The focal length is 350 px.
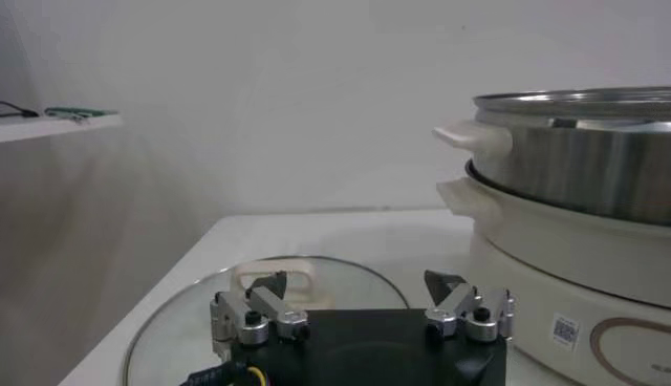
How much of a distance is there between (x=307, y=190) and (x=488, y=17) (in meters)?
0.436

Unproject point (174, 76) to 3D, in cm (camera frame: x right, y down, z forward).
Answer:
(-29.8, -21.8, 62.1)

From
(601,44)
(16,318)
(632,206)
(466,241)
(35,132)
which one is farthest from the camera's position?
(16,318)

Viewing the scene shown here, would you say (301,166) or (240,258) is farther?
(301,166)

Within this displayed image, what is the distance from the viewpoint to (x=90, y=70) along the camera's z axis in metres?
0.624

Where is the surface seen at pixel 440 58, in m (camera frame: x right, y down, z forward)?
(0.176, -0.238, 0.593)

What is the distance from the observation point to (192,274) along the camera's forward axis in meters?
0.471

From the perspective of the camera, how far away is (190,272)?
18.83 inches

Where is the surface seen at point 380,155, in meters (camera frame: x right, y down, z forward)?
(0.078, -0.076, 0.651)

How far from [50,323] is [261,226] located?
0.624 metres

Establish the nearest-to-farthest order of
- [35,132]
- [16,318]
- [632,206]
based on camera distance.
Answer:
[632,206] < [35,132] < [16,318]

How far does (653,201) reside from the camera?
19.9 centimetres

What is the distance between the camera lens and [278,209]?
27.23 inches

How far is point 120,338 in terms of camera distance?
35.3 centimetres

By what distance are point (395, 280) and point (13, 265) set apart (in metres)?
0.861

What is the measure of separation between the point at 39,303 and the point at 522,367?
3.252 feet

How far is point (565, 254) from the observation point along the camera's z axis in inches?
9.46

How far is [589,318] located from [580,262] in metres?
0.040

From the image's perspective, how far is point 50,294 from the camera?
0.780 meters

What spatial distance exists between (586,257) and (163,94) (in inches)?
26.61

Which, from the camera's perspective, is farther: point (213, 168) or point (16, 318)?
point (16, 318)

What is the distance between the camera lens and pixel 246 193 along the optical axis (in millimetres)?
686
